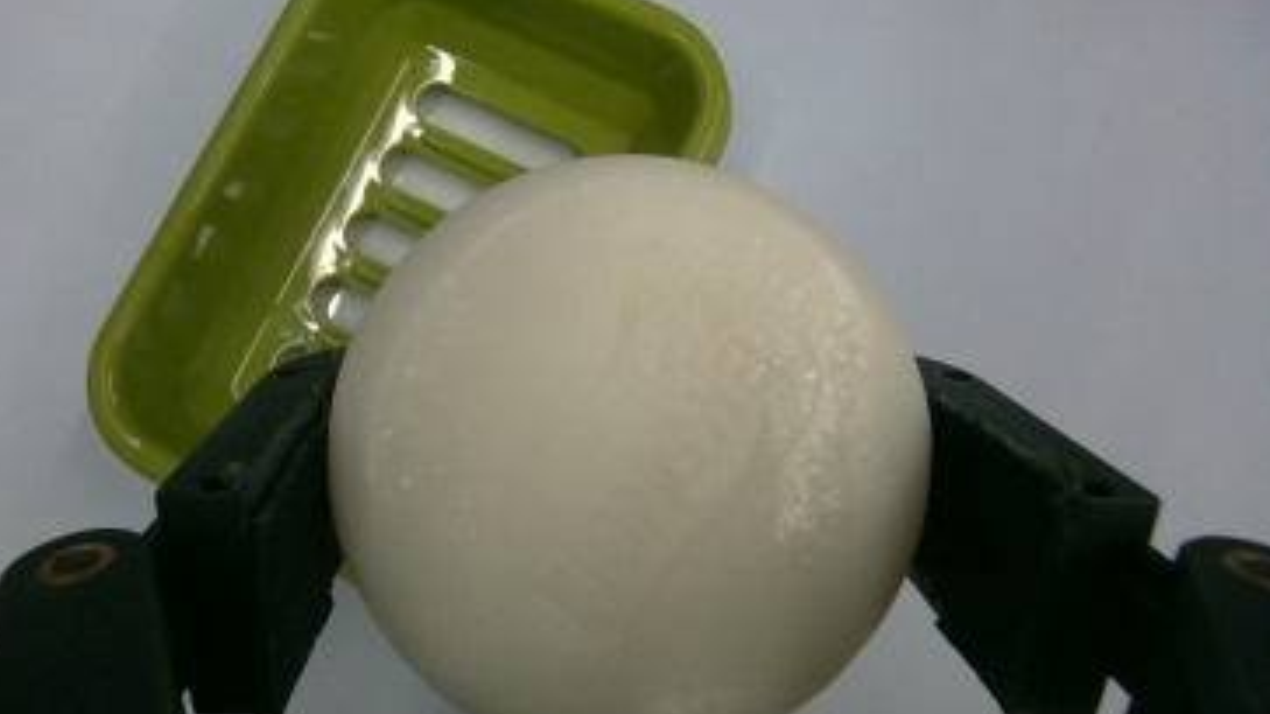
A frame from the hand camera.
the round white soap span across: 2.4 inches
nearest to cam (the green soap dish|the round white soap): the round white soap
